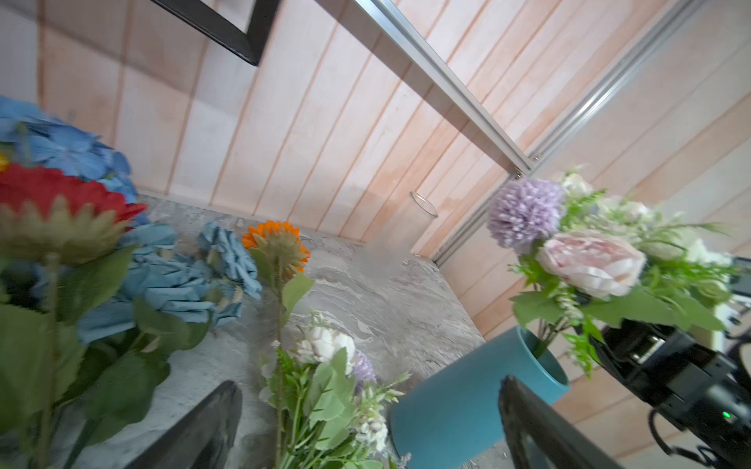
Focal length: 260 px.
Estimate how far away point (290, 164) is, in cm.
49.8
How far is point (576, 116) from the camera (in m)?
0.675
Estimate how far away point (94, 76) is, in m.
0.321
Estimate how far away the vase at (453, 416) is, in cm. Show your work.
Real size ≈ 22.4 cm
Opposite edges: (397, 451), (552, 355)
Apparent size = √((552 − 397)² + (451 − 355)²) = 182 px
Depth = focal length × real size ÷ apparent size = 260 × 22.4 ÷ 182 = 32.0 cm
